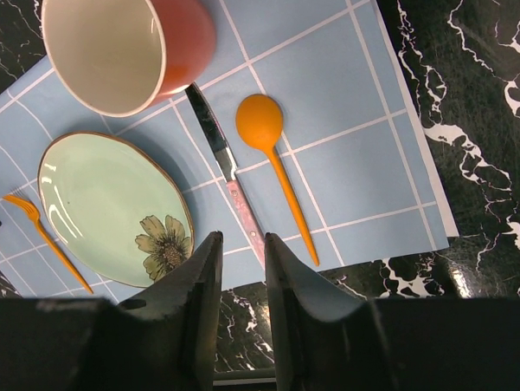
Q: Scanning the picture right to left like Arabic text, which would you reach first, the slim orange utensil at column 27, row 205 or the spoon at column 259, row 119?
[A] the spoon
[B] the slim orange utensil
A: [A] the spoon
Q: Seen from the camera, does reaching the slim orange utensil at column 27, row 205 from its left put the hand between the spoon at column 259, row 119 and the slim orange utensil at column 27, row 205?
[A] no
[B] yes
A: [A] no
